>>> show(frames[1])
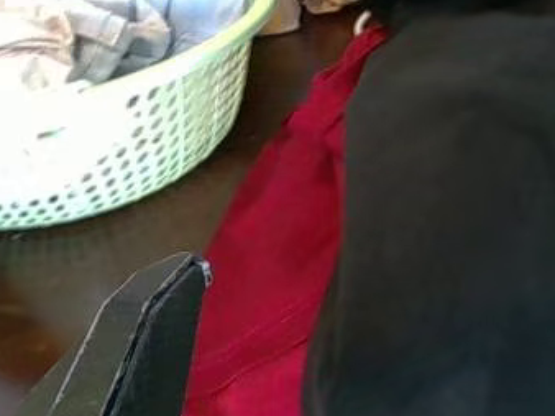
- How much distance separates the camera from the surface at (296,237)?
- I'd say 26.8 centimeters.
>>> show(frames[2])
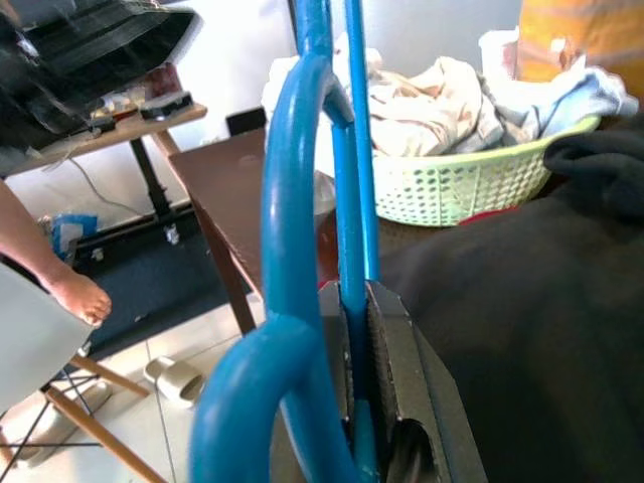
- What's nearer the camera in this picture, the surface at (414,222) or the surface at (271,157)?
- The surface at (271,157) is the nearer one.
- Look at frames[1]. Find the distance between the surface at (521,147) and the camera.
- About 19.1 centimeters.
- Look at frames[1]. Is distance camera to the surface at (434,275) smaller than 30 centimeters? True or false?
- true
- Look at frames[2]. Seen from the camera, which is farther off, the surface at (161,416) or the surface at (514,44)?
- The surface at (161,416) is the more distant one.
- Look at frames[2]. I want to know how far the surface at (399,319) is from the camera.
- I'd estimate 8.2 centimeters.
